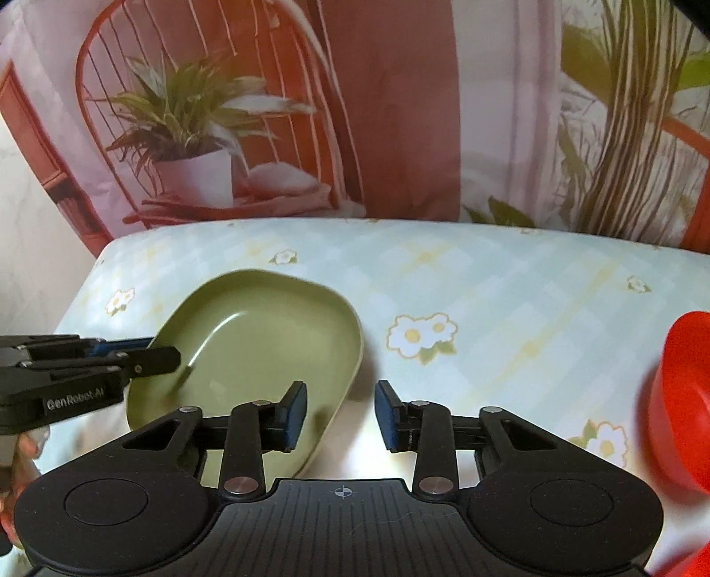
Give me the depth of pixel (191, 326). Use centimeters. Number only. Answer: 22.9
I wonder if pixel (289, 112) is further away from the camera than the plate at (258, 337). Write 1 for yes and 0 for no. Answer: 1
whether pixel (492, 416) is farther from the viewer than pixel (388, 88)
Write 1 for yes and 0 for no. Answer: 0
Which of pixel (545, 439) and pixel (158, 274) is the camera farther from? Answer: pixel (158, 274)
